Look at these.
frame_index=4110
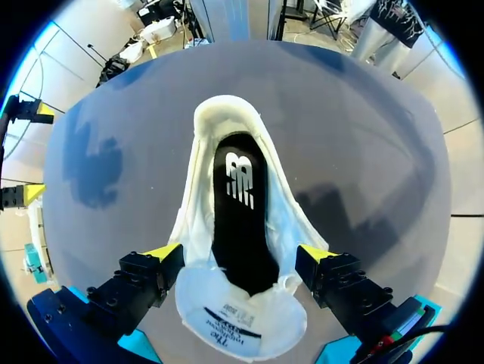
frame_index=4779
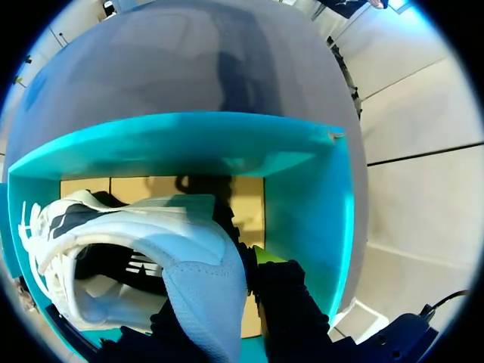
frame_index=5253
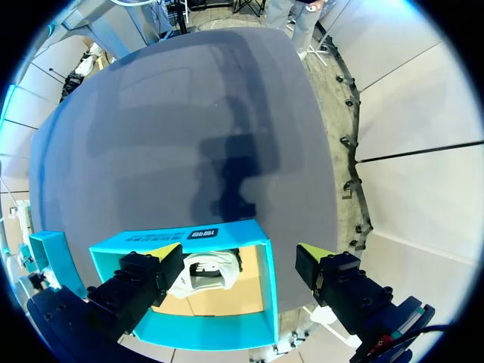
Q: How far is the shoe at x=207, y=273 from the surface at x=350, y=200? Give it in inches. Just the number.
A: 56.1
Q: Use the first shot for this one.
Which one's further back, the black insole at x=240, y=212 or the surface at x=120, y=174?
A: surface at x=120, y=174
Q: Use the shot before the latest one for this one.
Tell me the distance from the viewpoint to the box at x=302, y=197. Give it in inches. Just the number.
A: 4.5
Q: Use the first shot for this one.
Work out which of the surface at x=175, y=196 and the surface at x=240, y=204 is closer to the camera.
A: surface at x=240, y=204
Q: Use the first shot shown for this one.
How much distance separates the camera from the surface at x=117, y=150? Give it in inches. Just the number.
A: 9.1
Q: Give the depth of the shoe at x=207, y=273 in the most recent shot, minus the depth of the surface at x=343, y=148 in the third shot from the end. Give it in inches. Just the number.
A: 4.1
